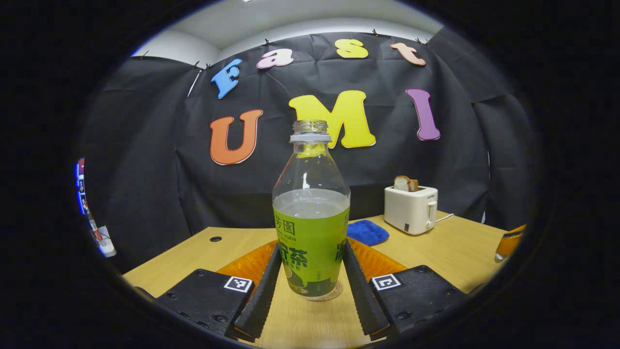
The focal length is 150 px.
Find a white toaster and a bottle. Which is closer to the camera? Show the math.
White toaster: pixel (410, 214), depth ≈ 37.7 cm
Bottle: pixel (311, 195), depth ≈ 9.1 cm
Compare the depths: 9.1 < 37.7
Closer: bottle
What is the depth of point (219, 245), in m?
0.43
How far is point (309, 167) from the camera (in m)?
0.10
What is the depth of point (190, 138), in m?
0.63
